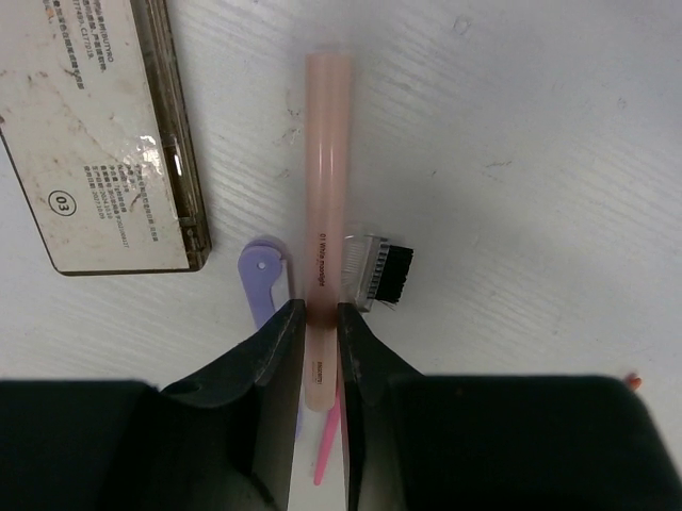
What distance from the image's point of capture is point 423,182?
136 millimetres

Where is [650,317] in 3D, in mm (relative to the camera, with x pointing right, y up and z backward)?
(122, -22, -160)

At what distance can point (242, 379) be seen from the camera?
79mm

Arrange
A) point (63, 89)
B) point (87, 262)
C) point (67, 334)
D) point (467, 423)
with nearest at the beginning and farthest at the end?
point (467, 423) → point (63, 89) → point (87, 262) → point (67, 334)

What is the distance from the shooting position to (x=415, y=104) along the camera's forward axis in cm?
12.5

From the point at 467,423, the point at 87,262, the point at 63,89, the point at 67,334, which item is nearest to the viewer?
the point at 467,423

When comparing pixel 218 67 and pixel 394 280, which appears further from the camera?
pixel 394 280

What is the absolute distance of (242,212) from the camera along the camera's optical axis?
140 mm

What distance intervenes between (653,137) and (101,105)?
16.5 cm

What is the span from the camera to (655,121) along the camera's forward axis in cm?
12.7

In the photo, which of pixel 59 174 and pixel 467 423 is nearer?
pixel 467 423

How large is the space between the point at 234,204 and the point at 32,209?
6.2 centimetres

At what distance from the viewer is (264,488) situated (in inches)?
2.84

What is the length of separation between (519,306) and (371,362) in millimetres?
93

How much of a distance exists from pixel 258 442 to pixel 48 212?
110 mm

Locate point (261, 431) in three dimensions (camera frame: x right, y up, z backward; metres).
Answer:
(-0.012, -0.027, -0.067)

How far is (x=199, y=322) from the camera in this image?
16.1 centimetres

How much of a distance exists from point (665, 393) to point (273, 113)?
0.198 m

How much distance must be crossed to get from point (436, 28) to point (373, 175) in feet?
0.148

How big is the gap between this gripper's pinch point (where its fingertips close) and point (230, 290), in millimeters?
35

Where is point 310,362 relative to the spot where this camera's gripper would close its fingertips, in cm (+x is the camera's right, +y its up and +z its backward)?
(-0.5, -2.2, -1.2)

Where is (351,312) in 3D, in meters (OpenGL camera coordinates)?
(0.004, -0.016, -0.129)

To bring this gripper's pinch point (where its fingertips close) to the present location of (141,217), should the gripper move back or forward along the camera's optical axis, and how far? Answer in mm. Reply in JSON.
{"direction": "back", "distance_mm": 20}

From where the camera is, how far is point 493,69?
12.0 cm

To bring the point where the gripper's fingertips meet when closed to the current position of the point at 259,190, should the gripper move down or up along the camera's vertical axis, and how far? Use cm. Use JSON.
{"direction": "up", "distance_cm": 4.1}

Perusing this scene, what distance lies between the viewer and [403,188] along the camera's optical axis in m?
0.137

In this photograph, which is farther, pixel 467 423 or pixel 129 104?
pixel 129 104
